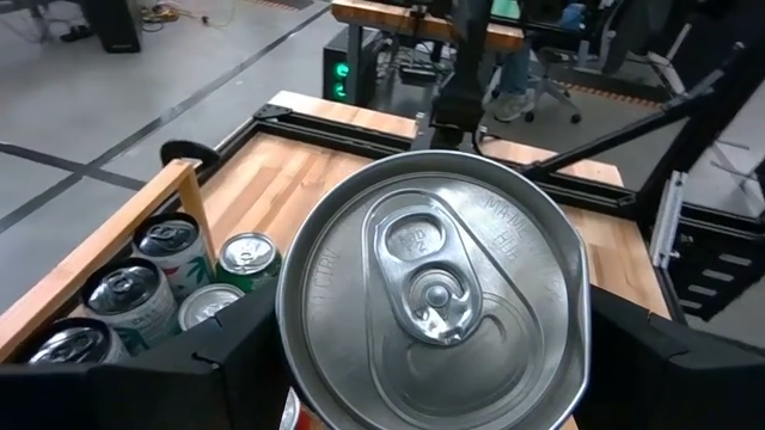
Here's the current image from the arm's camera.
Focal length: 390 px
> Tell me the distance from the viewpoint to the Spindrift can located at (78, 339). Use cm. Digits only.
26.1
> Tell me the distance from the viewpoint to the silver lid located at (248, 251). Use cm. Digits only.
37.4
> How much jaw opening does the silver lid located at (248, 251) require in cm? Digits only.
5.2
> Next, the distance between the Spindrift can located at (78, 339) and the silver lid located at (248, 251). Use cm. Digits only.
14.6
